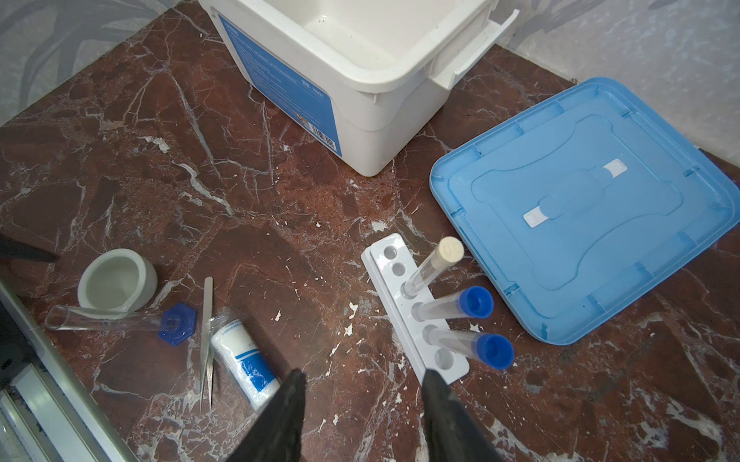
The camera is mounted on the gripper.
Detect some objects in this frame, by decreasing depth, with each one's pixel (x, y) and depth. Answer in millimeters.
1. blue plastic lid: [575, 206], 334 mm
2. white mortar bowl: [121, 280], 303 mm
3. blue plastic lid: [185, 316], 300 mm
4. metal tweezers: [206, 356], 286 mm
5. white test tube rack: [388, 262], 270 mm
6. white plastic bin: [363, 77], 186 mm
7. test tube with stopper: [449, 250], 156 mm
8. blue-capped plastic tube: [476, 302], 145 mm
9. blue plastic lid: [477, 302], 145 mm
10. blue plastic lid: [495, 351], 136 mm

